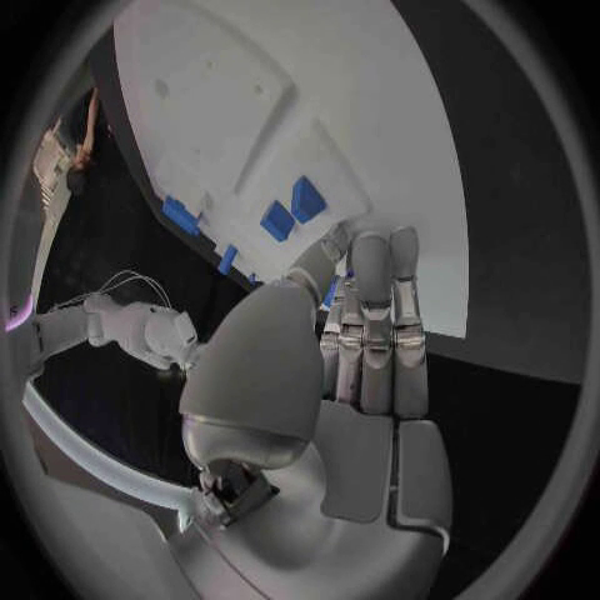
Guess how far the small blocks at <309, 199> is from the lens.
about 9.0 centimeters
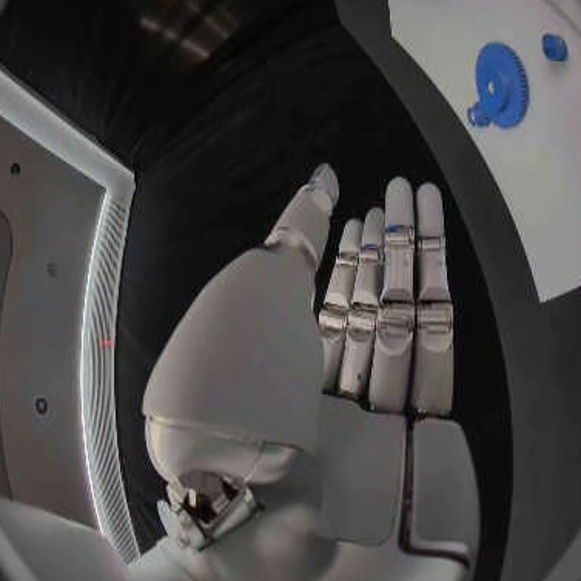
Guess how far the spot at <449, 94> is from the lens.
about 17.4 centimeters
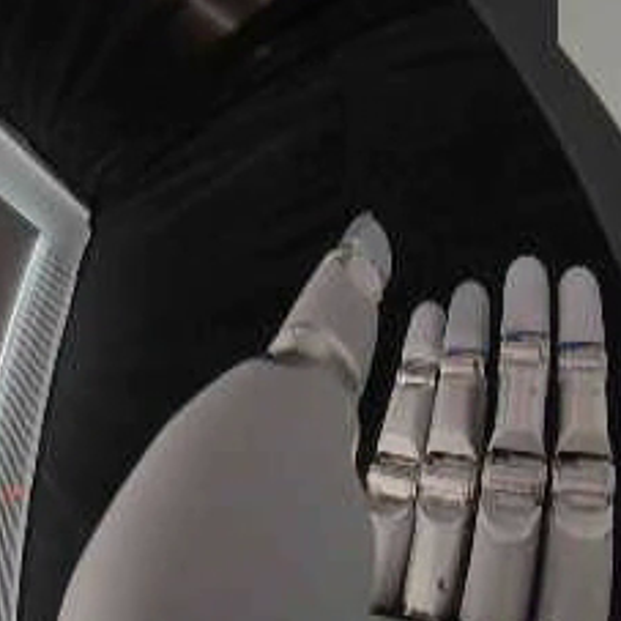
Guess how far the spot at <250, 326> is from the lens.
about 92.1 centimeters
